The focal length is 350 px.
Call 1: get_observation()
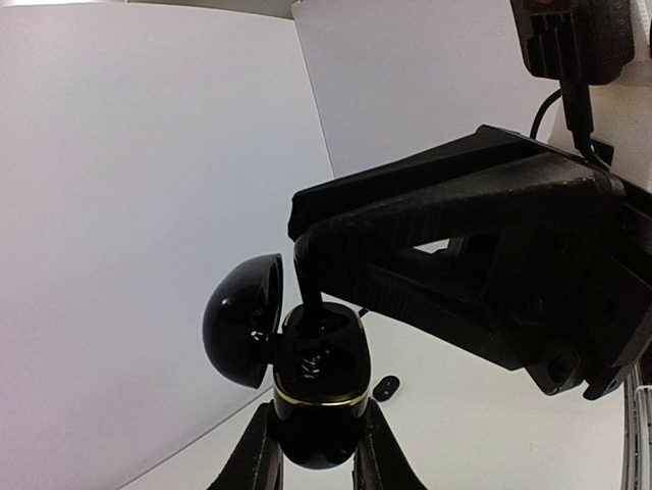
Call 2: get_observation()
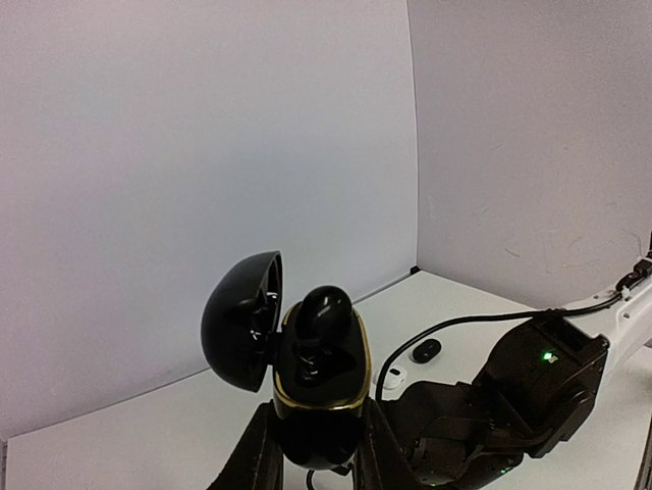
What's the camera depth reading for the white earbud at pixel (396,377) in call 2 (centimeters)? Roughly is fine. 55 centimetres
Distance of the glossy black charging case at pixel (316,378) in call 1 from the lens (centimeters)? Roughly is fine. 7 centimetres
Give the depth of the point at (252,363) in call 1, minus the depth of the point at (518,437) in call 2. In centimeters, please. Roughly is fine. -9 centimetres
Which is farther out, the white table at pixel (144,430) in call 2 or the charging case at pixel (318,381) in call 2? the white table
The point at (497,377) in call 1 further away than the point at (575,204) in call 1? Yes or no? yes
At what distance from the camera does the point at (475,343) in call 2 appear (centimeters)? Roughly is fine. 64 centimetres
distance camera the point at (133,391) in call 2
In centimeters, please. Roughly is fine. 56 centimetres
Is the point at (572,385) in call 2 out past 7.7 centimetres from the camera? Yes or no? yes
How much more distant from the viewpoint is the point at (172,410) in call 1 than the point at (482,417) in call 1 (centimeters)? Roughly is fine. 11 centimetres
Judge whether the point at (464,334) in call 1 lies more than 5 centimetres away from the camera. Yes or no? yes
